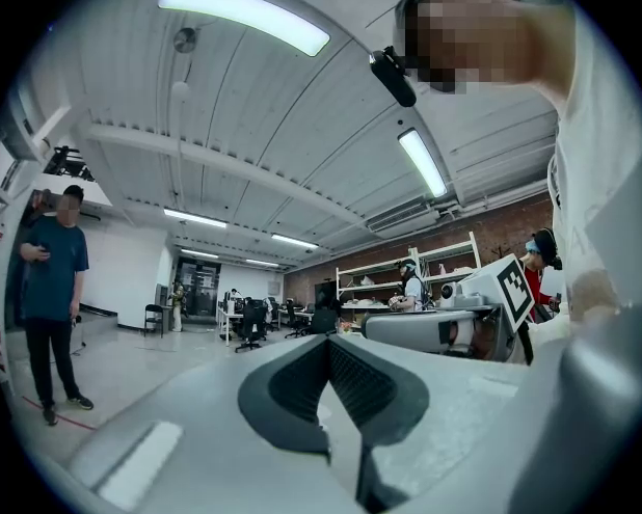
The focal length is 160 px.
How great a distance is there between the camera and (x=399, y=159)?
5.927 ft

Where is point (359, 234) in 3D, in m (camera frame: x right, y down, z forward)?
(1.052, -0.621, 4.145)

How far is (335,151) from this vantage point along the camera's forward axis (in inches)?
70.49

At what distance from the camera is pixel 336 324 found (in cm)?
281.5

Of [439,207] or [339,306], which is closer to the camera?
[439,207]

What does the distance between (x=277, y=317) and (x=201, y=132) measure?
6417 mm

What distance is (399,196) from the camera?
259.7cm

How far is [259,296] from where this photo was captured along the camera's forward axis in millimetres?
6180

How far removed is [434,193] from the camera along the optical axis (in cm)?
184.0

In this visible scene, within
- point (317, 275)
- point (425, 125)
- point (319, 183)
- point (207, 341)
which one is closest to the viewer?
point (425, 125)

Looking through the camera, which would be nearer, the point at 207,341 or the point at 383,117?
the point at 383,117

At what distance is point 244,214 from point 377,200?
2.813 meters

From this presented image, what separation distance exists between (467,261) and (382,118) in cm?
275.4

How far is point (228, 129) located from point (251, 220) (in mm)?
2290

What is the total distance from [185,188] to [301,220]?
2.467m

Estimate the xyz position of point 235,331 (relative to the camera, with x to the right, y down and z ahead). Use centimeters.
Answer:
(-229.1, 198.8, 368.1)

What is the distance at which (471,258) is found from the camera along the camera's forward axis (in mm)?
2205

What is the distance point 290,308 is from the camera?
15.202 ft

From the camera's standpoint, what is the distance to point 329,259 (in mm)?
5389

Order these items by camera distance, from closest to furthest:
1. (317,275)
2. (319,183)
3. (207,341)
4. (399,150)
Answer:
(399,150) → (319,183) → (207,341) → (317,275)

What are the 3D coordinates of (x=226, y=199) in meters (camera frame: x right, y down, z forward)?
(-1.834, -1.112, 2.721)

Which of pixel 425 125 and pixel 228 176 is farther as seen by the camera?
pixel 228 176

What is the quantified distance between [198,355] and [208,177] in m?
3.192
